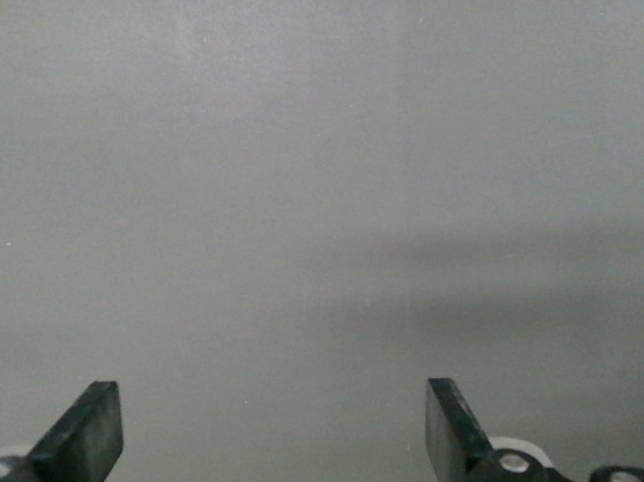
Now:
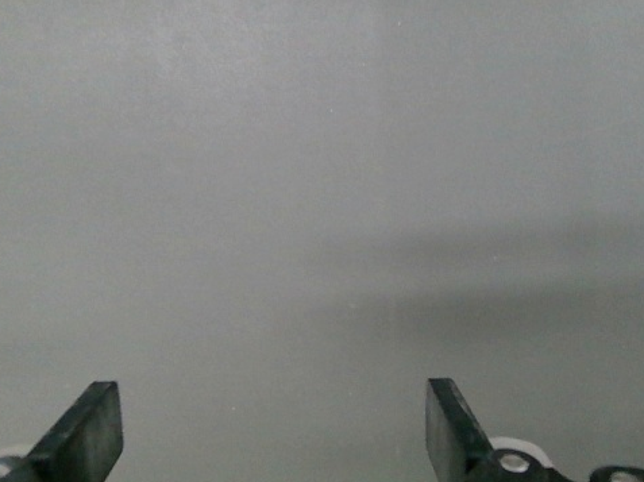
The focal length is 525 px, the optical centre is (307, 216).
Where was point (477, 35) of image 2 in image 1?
[497, 33]
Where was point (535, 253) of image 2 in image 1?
[549, 251]
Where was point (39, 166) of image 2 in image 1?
[58, 157]
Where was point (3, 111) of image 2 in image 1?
[22, 101]
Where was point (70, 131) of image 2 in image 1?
[89, 122]
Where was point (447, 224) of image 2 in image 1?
[463, 221]
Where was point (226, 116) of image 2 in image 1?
[245, 110]
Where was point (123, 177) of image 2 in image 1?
[141, 169]
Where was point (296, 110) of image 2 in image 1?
[315, 104]
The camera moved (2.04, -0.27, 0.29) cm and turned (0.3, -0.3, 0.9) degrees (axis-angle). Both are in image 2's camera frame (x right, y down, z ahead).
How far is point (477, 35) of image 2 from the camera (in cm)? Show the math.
In image 1: (497, 33)
Lens distortion: small
Without the rotation = (497, 33) rotated by (-0.3, 0.3, -0.9) degrees = (497, 33)
Shift in x = 497 - 477 = 20 px
Pixels from centre = 497 - 307 = 190 px
Depth = (focal length × move right - pixels from centre × move ahead) / shift = (525 × 2.04 - 190 × 0.29) / 20 = (1071 - 55.1) / 20 = 1015.9 / 20 = 50.8 cm
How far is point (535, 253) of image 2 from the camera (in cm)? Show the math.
In image 1: (549, 251)
Lens distortion: small
Without the rotation = (549, 251) rotated by (-0.3, 0.3, -0.9) degrees = (553, 250)
Shift in x = 553 - 535 = 18 px
Pixels from centre = 553 - 307 = 246 px
Depth = (focal length × move right - pixels from centre × move ahead) / shift = (525 × 2.04 - 246 × 0.29) / 18 = (1071 - 71.34) / 18 = 999.66 / 18 = 55.5 cm
